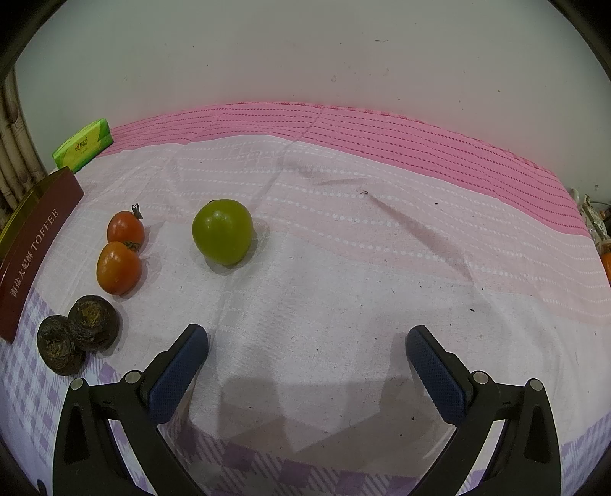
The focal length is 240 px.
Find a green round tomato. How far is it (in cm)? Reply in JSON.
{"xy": [222, 231], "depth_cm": 11.7}
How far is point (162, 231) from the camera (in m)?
0.155
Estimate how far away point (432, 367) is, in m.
0.077
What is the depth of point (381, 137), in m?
0.243
